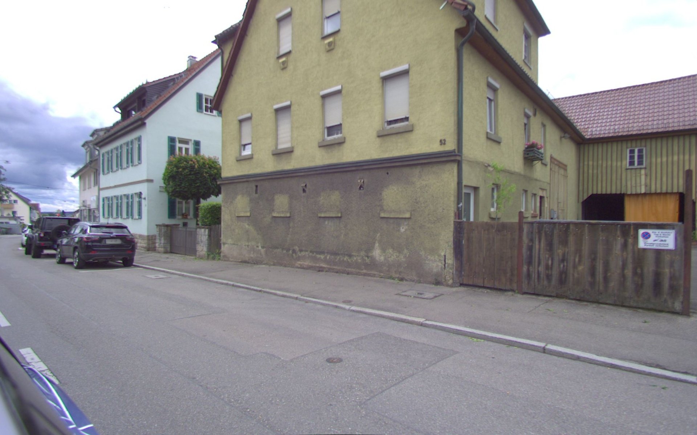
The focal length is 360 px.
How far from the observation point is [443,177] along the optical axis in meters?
8.14

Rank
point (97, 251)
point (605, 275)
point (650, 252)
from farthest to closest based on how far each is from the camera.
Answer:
point (97, 251)
point (605, 275)
point (650, 252)

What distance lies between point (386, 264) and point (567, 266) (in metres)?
3.96

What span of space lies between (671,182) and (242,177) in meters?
20.5

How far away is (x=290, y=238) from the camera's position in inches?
452

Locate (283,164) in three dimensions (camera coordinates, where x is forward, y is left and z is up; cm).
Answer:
(1179, 194, 165)

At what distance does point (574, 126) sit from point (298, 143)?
1383cm

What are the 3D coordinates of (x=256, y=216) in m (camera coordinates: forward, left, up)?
(12.74, 3.03, -0.01)

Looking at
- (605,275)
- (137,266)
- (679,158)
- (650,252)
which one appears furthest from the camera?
(679,158)

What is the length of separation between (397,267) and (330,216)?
257 cm

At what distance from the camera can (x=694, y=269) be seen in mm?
5457

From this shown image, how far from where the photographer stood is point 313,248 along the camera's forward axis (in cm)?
1084

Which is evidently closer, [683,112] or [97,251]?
[97,251]

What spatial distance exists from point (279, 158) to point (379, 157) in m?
4.09

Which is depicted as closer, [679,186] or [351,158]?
[351,158]

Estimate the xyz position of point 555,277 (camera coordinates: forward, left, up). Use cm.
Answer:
(669, -393, -110)

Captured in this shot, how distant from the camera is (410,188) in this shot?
873 cm

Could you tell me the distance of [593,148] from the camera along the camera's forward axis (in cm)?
2009

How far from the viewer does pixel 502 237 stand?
7300 millimetres

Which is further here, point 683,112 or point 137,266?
point 683,112

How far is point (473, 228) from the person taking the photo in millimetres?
7693

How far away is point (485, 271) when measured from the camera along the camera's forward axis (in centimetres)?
755

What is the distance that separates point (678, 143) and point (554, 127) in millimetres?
7454
